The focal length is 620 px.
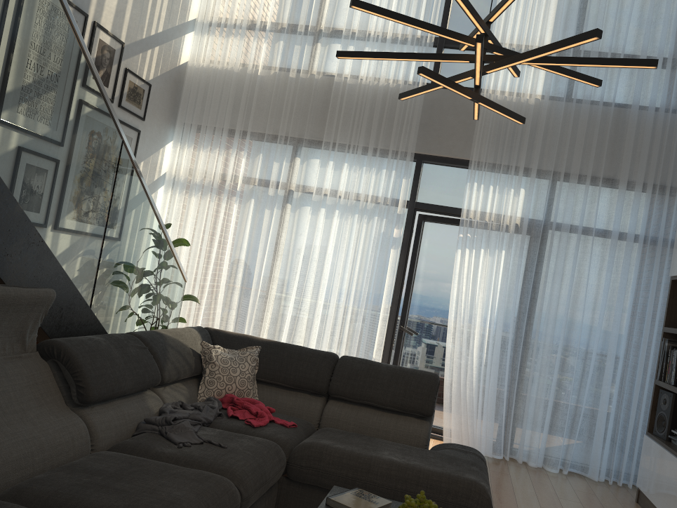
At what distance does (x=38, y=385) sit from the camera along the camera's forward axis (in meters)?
2.51

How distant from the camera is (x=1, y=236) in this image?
2.49m

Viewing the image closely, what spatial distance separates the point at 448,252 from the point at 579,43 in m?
3.90

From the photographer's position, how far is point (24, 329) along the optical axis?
254 centimetres

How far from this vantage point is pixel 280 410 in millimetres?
3756

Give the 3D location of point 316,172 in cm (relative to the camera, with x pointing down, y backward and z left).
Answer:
(-76, -578, 20)

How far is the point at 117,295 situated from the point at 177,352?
18.1 inches

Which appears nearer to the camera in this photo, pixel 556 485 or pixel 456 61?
pixel 456 61

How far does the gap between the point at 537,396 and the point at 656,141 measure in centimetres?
229

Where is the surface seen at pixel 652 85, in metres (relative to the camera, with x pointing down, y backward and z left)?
(-1.38, -5.09, -2.57)

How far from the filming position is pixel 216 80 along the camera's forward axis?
588cm

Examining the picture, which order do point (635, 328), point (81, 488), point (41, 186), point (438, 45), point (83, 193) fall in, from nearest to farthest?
point (81, 488) < point (41, 186) < point (83, 193) < point (635, 328) < point (438, 45)

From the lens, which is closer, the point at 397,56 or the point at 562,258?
the point at 397,56

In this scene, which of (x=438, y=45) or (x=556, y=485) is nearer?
(x=556, y=485)

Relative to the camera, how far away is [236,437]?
2941 mm

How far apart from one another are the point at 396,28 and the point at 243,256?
2.53 metres

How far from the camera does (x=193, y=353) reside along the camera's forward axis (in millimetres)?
3674

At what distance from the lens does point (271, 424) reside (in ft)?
10.9

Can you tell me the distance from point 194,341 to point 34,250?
131cm

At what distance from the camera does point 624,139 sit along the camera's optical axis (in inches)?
202

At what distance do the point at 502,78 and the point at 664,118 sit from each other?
4.46ft

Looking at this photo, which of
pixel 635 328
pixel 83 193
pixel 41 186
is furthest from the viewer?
pixel 635 328

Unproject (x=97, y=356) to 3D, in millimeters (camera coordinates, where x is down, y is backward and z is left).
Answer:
(460, -2787, 1077)
